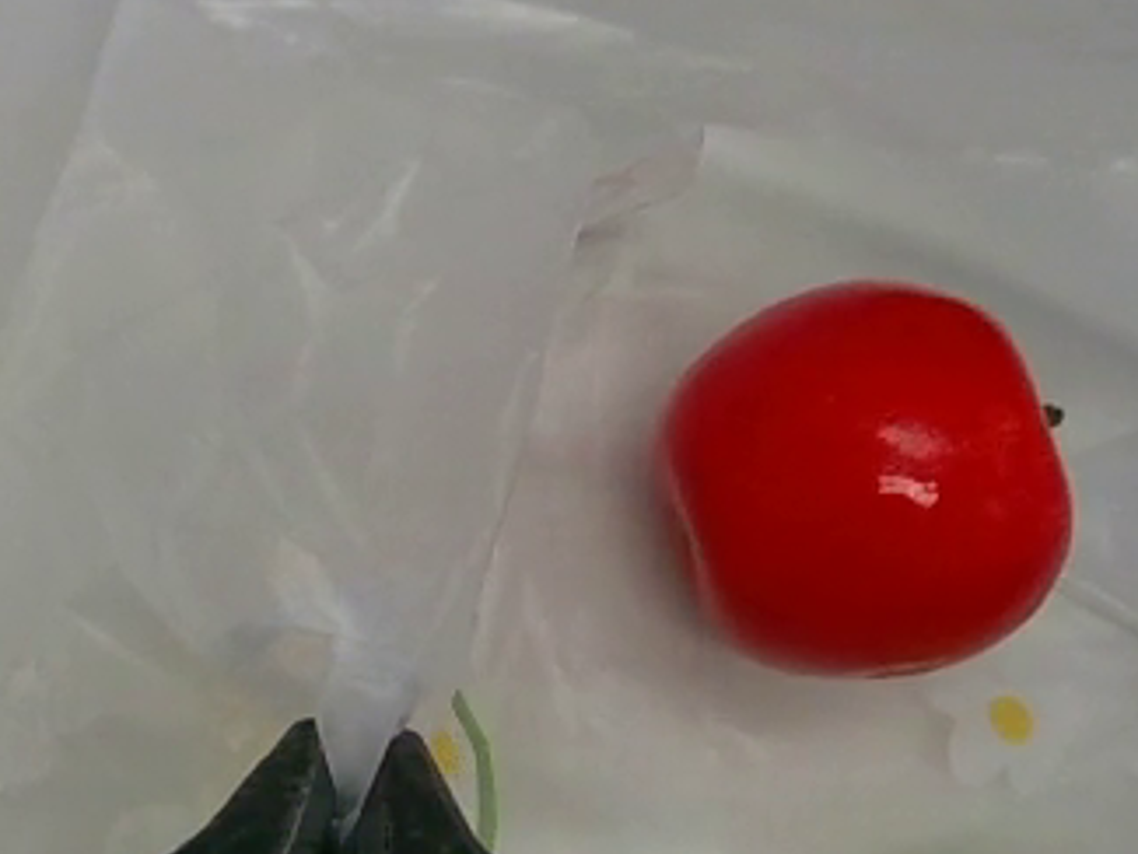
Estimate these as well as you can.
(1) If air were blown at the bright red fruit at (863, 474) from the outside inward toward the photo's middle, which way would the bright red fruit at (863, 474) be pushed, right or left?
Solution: left
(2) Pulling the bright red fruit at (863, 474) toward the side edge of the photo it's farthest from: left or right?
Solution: left
